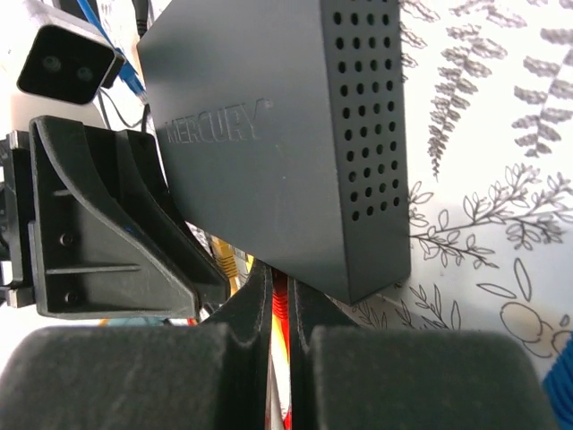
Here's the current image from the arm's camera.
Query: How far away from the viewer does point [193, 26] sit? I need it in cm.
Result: about 12.7 cm
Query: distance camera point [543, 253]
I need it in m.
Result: about 0.072 m
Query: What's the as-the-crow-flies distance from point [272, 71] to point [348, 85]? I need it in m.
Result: about 0.024 m
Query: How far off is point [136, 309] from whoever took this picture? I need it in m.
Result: about 0.166 m
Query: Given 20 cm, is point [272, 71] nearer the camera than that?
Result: yes
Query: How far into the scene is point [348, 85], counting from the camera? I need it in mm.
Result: about 81 mm
